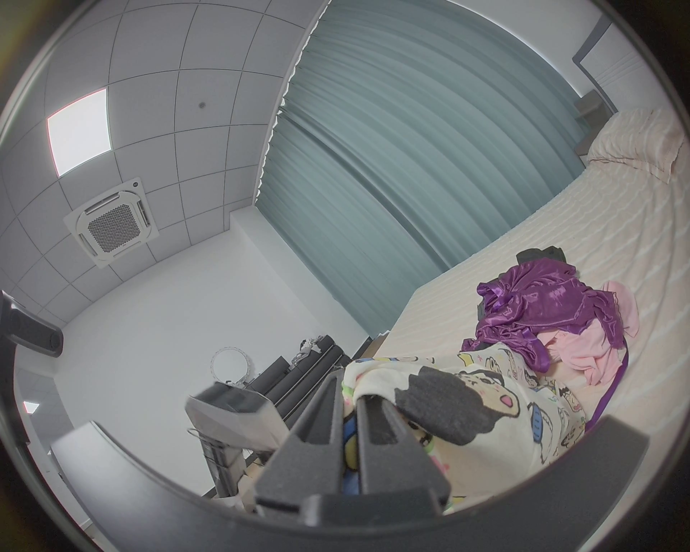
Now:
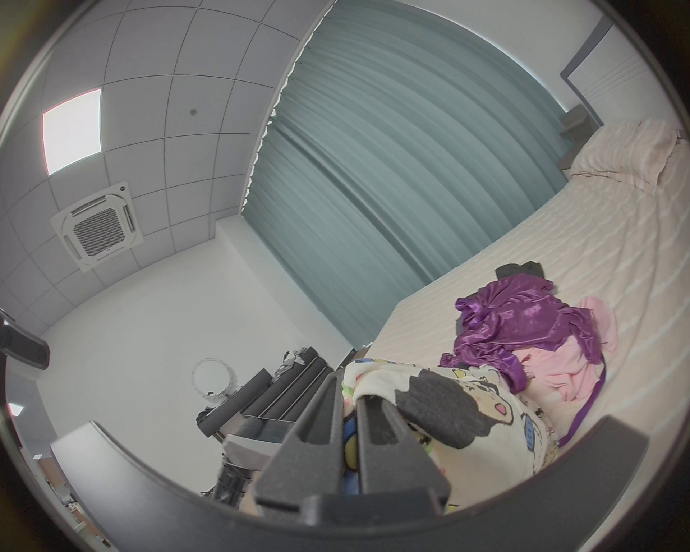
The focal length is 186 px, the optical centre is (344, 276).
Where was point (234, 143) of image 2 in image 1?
[245, 134]
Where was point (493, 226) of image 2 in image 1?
[511, 213]
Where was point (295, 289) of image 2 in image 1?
[311, 278]
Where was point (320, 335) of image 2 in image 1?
[337, 323]
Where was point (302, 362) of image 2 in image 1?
[318, 350]
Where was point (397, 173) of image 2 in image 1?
[413, 158]
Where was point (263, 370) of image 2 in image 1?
[280, 358]
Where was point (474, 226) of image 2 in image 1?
[492, 212]
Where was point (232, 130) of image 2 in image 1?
[242, 122]
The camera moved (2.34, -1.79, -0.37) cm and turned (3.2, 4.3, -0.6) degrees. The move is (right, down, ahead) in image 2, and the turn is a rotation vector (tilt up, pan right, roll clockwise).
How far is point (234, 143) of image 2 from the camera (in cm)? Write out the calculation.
Match in image 1: (245, 134)
Lens distortion: too large to triangulate
Depth ≈ 171.0 cm
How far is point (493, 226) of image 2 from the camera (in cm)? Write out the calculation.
Match in image 1: (511, 213)
Lens distortion: too large to triangulate
Depth ≈ 112.7 cm
